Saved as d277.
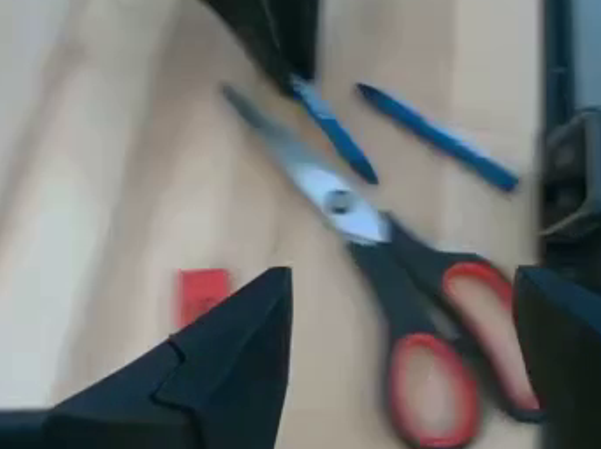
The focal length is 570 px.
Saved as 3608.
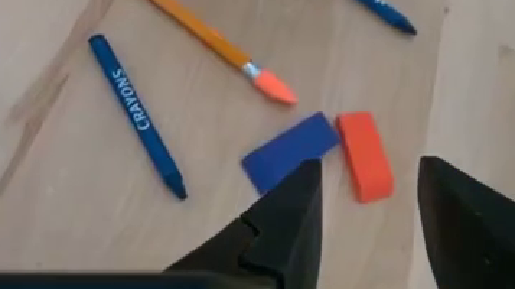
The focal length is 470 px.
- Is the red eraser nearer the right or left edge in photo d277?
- left
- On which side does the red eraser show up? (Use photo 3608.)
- right
